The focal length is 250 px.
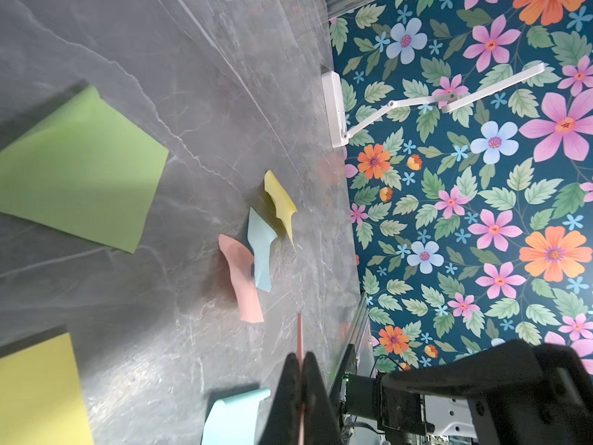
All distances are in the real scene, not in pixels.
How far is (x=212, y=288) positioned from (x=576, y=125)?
760mm

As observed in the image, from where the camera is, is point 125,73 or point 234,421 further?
point 234,421

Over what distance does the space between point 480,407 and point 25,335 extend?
249 millimetres

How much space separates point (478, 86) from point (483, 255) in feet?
1.26

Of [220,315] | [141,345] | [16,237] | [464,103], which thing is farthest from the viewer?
[464,103]

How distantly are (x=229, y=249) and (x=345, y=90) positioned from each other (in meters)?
0.61

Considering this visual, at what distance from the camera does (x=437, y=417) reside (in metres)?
0.37

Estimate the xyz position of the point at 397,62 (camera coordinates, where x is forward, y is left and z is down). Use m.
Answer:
(0.611, -0.253, -0.371)

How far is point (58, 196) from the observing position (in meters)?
0.13

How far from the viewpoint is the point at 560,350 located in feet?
0.42

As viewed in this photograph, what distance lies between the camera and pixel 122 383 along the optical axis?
5.87 inches

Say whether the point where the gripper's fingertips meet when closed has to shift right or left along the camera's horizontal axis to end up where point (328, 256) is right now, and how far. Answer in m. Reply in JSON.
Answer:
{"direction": "right", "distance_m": 0.059}

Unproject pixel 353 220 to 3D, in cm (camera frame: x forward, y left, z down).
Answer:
(74.4, -17.2, -0.6)

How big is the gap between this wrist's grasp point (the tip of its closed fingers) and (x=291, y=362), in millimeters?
13

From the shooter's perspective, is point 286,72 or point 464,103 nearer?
point 286,72

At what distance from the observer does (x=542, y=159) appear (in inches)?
21.13

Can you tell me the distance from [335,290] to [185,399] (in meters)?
0.36

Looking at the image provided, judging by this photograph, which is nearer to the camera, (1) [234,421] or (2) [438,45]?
(1) [234,421]

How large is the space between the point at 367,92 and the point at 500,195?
1.343 ft

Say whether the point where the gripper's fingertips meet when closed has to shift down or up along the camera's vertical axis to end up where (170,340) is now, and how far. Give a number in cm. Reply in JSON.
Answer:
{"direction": "down", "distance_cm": 2.7}

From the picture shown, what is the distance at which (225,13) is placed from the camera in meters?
0.26

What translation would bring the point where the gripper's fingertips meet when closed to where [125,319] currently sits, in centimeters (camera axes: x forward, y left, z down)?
(5.8, 10.6, 0.3)

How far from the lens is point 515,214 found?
0.58m

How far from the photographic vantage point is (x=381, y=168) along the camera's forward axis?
682 mm

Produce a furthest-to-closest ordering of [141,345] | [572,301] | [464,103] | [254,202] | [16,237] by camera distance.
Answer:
[572,301] > [464,103] > [254,202] > [141,345] > [16,237]

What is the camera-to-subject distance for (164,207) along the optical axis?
18.1cm

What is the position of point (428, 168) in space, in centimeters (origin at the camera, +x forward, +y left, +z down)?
(63.6, -34.6, -13.0)
